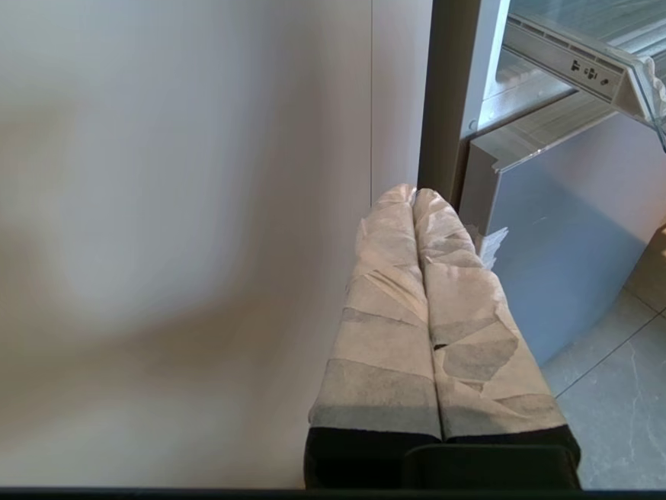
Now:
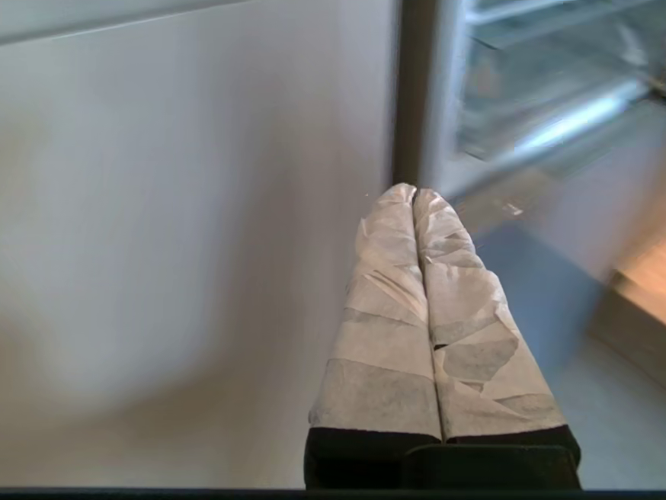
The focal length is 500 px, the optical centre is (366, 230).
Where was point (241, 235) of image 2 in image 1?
[264, 149]
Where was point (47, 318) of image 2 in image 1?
[53, 227]
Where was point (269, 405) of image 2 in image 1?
[293, 344]
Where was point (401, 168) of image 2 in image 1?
[441, 87]
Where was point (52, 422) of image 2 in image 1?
[65, 344]
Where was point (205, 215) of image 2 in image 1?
[224, 121]
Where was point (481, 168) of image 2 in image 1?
[529, 92]
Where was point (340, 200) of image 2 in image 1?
[373, 117]
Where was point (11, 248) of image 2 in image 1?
[6, 140]
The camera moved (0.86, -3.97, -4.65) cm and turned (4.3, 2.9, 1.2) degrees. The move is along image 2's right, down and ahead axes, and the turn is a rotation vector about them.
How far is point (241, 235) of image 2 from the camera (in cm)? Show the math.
In image 1: (264, 149)
Lens distortion: small
Without the rotation = (264, 149) rotated by (-4.3, -2.9, -1.2) degrees = (237, 189)
Disparity in y = 189 - 235 = -46 px
Pixels from centre = 189 - 230 = -41 px
Depth = (focal length * move down - pixels from centre * move ahead) / disparity = (500 * (-3.97) - (-41) * (-4.65)) / (-46) = (-1985 - 190.65) / (-46) = -2175.65 / (-46) = 47.3 cm
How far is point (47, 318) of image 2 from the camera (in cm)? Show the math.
In image 1: (53, 227)
Lens distortion: small
Without the rotation = (53, 227) rotated by (-4.3, -2.9, -1.2) degrees = (16, 272)
Disparity in y = 272 - 318 = -46 px
Pixels from centre = 272 - 230 = 42 px
Depth = (focal length * move down - pixels from centre * move ahead) / disparity = (500 * (-3.97) - 42 * (-4.65)) / (-46) = (-1985 - (-195.3)) / (-46) = -1789.7 / (-46) = 38.9 cm
